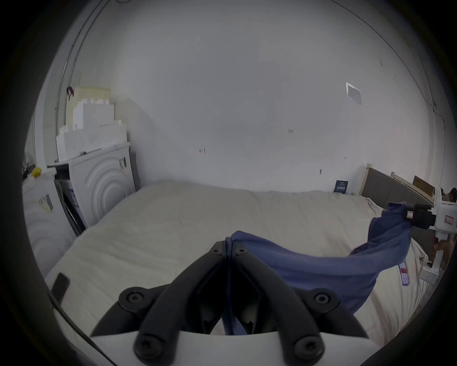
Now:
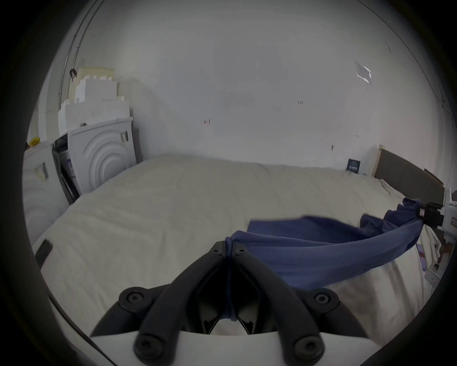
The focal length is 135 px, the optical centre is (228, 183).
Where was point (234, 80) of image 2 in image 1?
[229, 111]
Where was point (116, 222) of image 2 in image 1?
[132, 260]
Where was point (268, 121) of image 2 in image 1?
[260, 152]
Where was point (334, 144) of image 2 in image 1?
[322, 168]
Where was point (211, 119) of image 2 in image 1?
[207, 149]
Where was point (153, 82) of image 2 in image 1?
[150, 108]
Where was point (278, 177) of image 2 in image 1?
[268, 208]
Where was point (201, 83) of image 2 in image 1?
[197, 112]
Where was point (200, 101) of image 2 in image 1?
[195, 131]
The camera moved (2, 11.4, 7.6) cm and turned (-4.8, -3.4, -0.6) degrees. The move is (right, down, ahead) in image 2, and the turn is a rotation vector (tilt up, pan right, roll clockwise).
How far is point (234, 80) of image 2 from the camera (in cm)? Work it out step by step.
Same point in image 1: (229, 111)
Lens distortion: too large to triangulate
Depth ~ 73.2 cm
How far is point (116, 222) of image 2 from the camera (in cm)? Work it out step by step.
Same point in image 1: (132, 260)
Lens distortion: too large to triangulate
Depth ~ 30.4 cm
